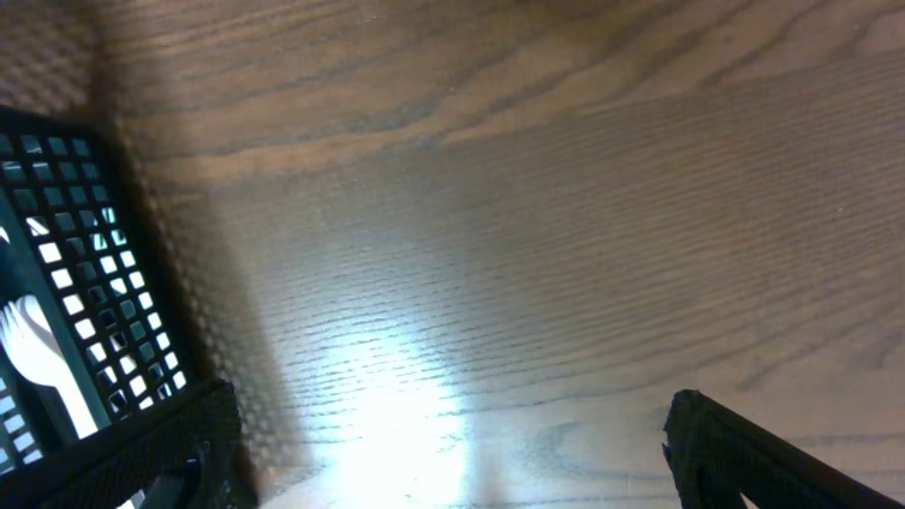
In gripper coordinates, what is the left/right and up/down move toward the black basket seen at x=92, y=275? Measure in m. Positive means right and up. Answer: -0.171, -0.029
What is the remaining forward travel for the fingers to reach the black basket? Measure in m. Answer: 0.120
